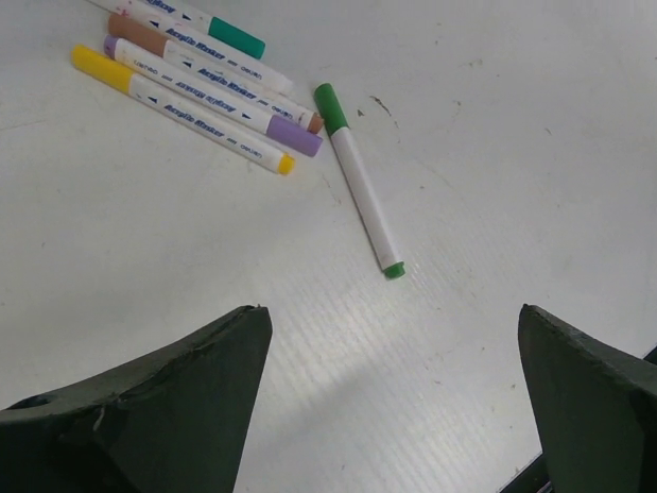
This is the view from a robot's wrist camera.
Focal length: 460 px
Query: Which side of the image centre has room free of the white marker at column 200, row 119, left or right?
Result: right
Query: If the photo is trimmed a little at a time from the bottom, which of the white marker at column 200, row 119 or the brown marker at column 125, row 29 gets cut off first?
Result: the white marker
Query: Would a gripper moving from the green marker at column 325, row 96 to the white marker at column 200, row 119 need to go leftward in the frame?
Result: yes
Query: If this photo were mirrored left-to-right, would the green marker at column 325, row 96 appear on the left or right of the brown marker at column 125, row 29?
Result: left
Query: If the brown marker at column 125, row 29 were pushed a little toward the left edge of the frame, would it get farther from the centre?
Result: yes
